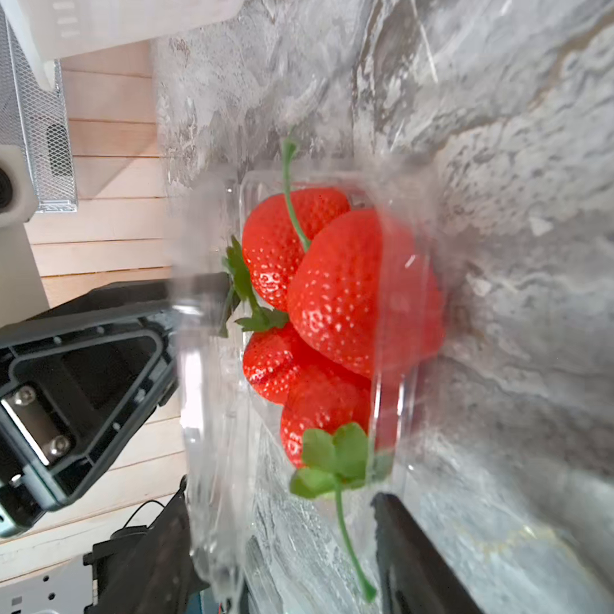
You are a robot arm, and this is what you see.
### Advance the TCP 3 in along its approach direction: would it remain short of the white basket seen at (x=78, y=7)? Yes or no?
Yes.

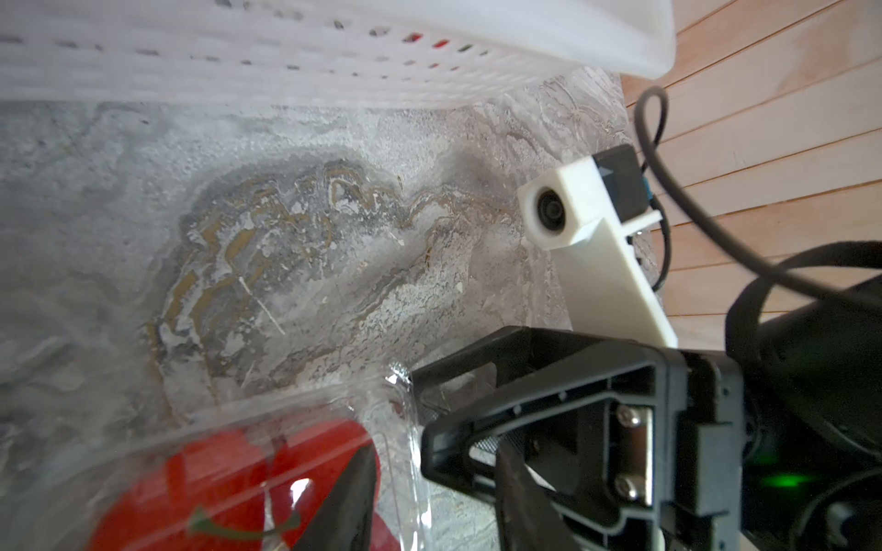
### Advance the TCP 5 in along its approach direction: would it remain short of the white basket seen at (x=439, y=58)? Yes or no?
No.

